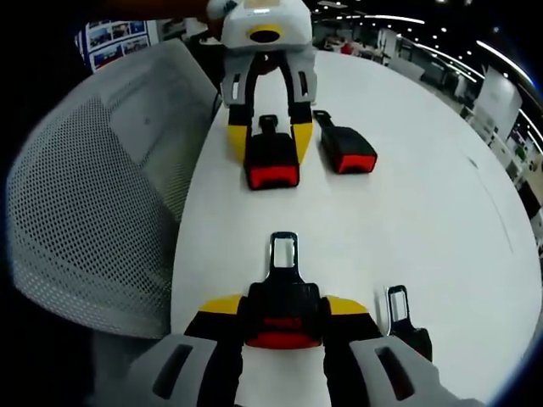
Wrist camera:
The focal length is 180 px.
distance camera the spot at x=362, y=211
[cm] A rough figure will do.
17 cm
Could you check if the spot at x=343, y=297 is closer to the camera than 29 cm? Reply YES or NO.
YES
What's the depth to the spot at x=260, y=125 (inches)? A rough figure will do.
10 in
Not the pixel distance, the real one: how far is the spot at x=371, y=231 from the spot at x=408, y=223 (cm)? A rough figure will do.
6 cm
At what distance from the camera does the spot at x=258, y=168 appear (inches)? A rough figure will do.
6 in
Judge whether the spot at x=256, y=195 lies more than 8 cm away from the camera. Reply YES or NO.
YES
